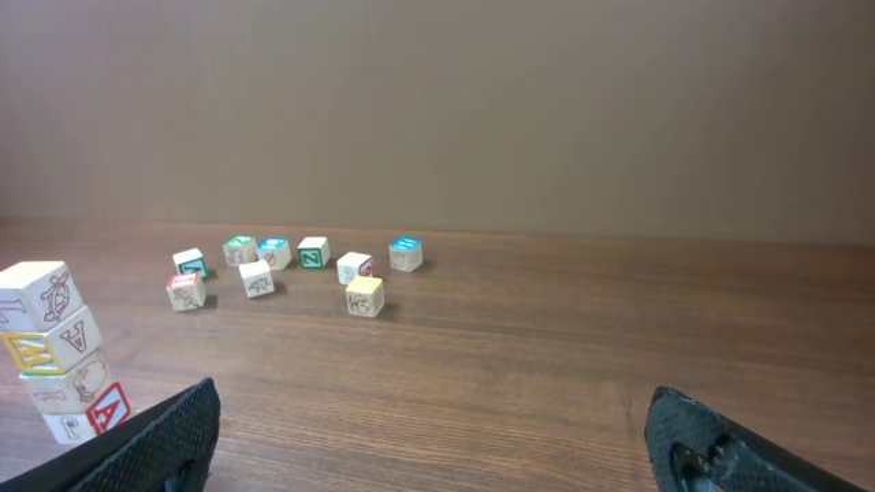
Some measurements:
Q1. Tell me the along-axis distance from the gripper's tips to the wooden cube at 41,299. [mm]
A1. Approx. 139 millimeters

Q2. How much do the fingers need to go left or right to get in line with the wooden cube at 41,299 (mm)?
A2. Left by 222 millimeters

